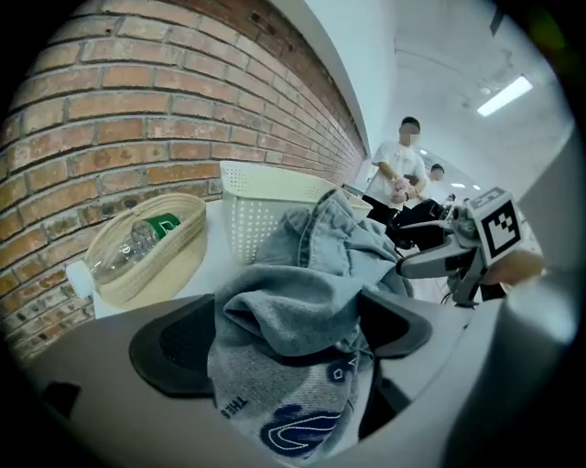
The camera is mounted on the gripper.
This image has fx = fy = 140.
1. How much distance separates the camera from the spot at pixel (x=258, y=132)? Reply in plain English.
The spot at pixel (x=258, y=132) lies at roughly 16.9 inches from the camera.
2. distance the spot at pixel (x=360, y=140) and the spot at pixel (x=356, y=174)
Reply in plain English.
The spot at pixel (x=360, y=140) and the spot at pixel (x=356, y=174) sit about 36.4 inches from each other.
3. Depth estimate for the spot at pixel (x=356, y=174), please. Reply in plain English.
Seen from the camera, the spot at pixel (x=356, y=174) lies at a depth of 94.4 inches.
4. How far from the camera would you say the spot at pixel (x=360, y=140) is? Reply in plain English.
From where the picture was taken, the spot at pixel (x=360, y=140) is about 60.7 inches away.
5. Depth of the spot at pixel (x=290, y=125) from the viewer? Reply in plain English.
The camera is separated from the spot at pixel (x=290, y=125) by 20.9 inches.
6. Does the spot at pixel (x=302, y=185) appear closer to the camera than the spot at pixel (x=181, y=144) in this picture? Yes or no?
No.
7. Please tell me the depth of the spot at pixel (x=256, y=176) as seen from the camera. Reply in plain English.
The distance from the camera to the spot at pixel (x=256, y=176) is 14.9 inches.
